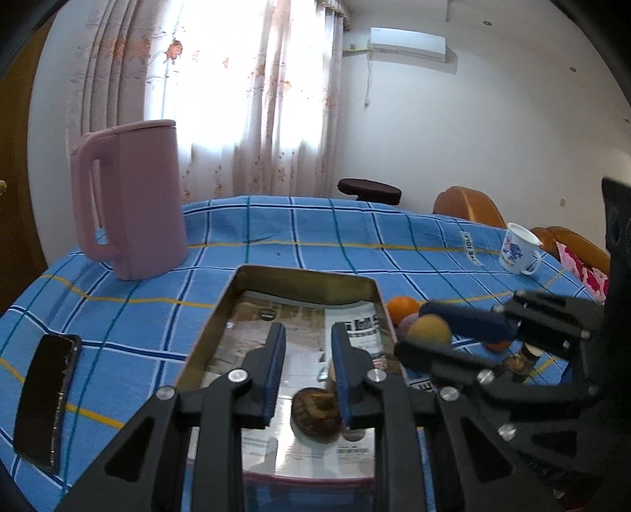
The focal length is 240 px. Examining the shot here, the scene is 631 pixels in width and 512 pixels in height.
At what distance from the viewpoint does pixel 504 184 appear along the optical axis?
1823 millimetres

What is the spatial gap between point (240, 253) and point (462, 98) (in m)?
2.735

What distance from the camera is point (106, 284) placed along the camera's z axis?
0.255 metres

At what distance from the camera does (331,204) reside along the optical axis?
44.8 cm

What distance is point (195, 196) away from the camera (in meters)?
1.078

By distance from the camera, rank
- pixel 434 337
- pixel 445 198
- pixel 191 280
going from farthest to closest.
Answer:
pixel 445 198 → pixel 191 280 → pixel 434 337

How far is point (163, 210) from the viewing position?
282 millimetres

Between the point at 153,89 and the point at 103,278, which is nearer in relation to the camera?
the point at 103,278

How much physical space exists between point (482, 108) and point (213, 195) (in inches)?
104.84

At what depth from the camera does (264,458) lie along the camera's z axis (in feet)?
0.401

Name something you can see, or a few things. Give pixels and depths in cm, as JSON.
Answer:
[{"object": "brown wrinkled fruit", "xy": [316, 412], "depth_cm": 13.8}]

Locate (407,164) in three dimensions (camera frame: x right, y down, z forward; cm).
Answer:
(104.5, -110.9, 220.7)

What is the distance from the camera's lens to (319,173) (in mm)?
2169

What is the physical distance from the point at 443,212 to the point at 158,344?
201.4cm

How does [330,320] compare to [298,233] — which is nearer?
[330,320]

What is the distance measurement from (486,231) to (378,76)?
7.925 feet

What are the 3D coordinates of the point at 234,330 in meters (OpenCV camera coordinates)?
(-0.073, 0.061, 0.226)

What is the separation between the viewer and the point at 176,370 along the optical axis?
173mm
